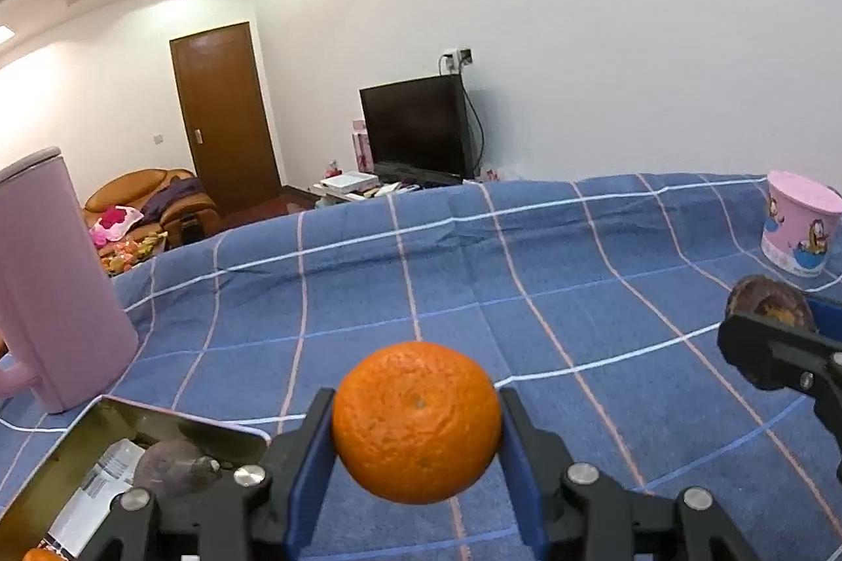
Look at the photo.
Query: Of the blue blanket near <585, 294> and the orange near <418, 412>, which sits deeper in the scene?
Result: The blue blanket.
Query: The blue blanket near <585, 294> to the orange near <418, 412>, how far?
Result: 24.7 cm.
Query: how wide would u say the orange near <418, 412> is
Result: 4.4 cm.
